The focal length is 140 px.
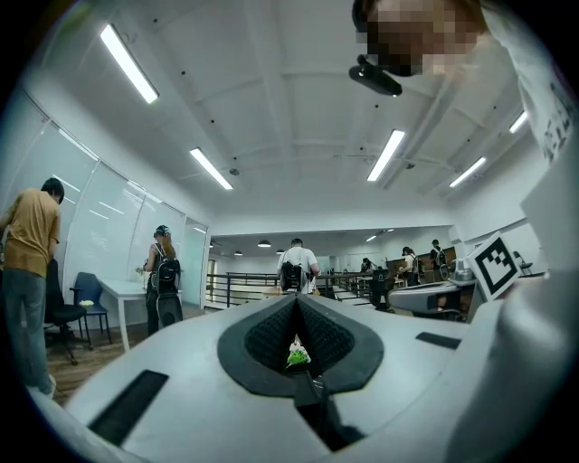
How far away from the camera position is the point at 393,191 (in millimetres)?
3479

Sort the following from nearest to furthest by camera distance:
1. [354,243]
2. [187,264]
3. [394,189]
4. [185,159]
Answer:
[185,159], [187,264], [394,189], [354,243]

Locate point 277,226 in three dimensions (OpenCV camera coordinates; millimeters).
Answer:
(-401, -64, 3542)

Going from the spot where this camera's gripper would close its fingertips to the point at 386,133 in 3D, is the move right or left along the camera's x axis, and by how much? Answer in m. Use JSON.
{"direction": "right", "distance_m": 1.926}

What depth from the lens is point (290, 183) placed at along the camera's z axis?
12.438 feet

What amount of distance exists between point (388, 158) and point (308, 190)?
2.225 metres

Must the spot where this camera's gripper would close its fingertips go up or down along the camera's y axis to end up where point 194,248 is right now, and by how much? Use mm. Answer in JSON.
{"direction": "down", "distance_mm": 454}

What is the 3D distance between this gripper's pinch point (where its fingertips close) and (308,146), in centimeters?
321.5

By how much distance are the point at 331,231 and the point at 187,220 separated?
3630 mm

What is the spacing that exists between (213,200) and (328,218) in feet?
11.093

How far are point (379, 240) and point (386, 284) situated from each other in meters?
3.154

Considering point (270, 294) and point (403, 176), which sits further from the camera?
point (403, 176)

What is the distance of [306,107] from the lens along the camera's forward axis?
6.247ft

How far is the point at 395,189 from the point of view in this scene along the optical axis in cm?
348.6

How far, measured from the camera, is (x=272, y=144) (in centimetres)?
265.3

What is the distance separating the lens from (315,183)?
376.8 cm

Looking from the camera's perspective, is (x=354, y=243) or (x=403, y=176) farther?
(x=354, y=243)

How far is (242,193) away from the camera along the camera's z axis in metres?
3.928

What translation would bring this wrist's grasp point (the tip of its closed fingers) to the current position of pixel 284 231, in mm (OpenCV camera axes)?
(-216, 23, 3370)

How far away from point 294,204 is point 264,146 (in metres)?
1.658

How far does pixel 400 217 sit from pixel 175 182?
5749mm

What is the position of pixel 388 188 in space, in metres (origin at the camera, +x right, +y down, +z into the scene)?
(2.746, -1.161, 3.346)

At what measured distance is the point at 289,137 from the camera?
2.503 metres

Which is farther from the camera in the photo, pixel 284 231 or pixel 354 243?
pixel 354 243

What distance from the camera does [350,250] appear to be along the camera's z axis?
4.955 metres

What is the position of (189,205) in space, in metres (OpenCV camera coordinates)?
(-2.527, -0.571, 2.849)

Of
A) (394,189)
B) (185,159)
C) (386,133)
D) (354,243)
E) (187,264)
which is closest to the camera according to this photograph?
(386,133)
